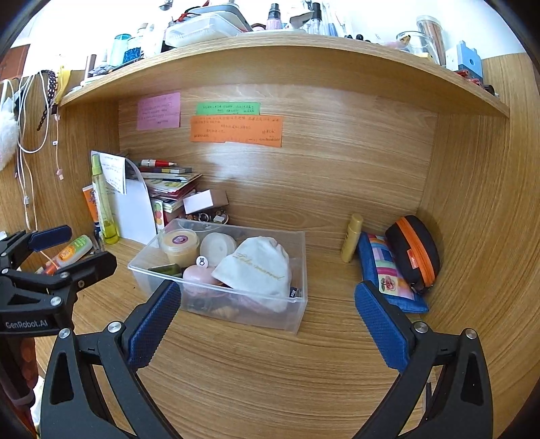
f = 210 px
the surface at x=206, y=354 further than 160 mm from cam
Format: JSON

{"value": true}

What depth would a depth sensor at the camera report for the surface at x=252, y=263? I need it in mm. Format: JSON

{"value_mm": 277}

How far from the surface at x=220, y=361 is the surface at x=212, y=158? I need it in mm. Format: JSON

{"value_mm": 390}

Now determine: the surface at x=212, y=158 or the surface at x=336, y=77, which is farther from the camera? Format: JSON

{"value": "surface at x=212, y=158"}

